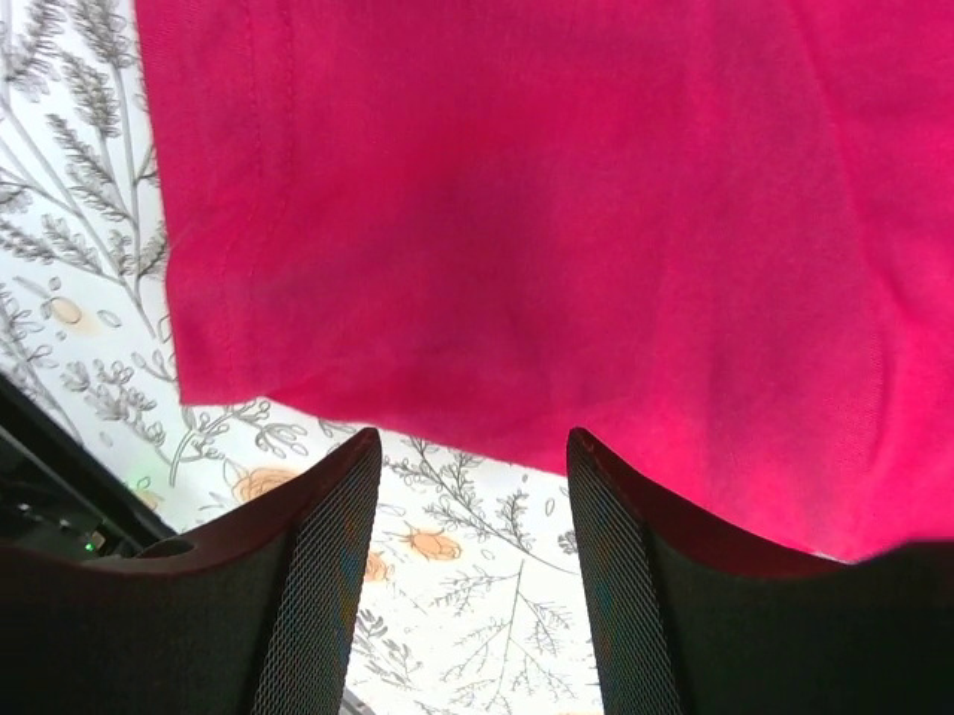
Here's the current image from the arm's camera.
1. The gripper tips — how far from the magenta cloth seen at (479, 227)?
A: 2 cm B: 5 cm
B
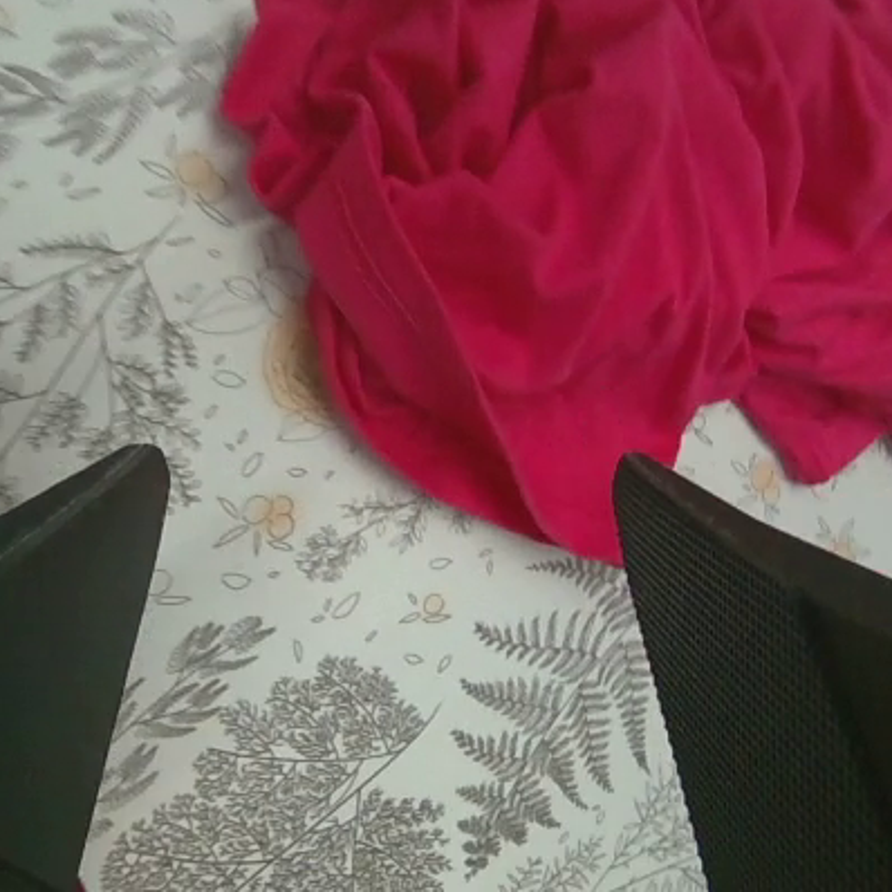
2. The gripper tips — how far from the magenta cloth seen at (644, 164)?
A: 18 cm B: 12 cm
A
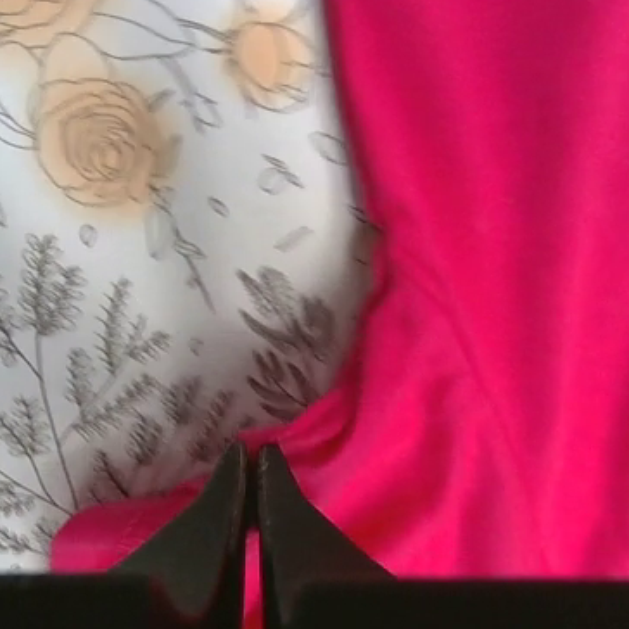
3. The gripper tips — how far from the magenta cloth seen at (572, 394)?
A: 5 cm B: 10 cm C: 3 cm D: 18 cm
B
